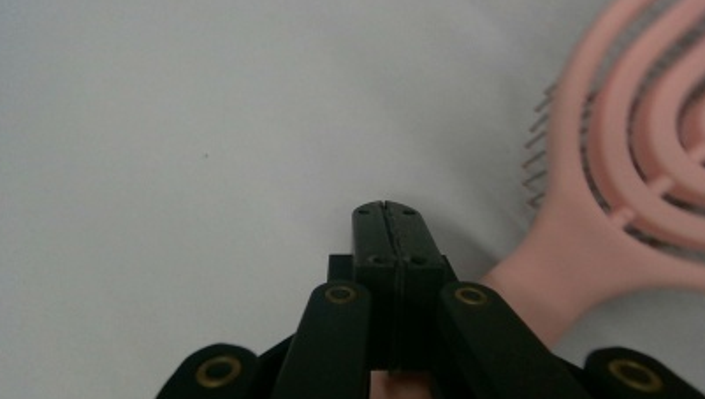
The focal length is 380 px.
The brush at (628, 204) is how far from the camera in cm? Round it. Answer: About 8 centimetres
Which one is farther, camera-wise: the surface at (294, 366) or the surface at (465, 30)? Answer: The surface at (465, 30)
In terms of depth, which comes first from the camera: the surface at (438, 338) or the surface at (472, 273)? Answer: The surface at (438, 338)
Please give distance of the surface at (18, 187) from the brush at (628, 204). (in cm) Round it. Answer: About 20 centimetres
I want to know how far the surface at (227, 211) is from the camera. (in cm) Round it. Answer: About 13 centimetres
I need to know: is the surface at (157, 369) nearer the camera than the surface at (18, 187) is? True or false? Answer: True
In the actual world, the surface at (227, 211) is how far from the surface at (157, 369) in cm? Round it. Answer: About 6 centimetres
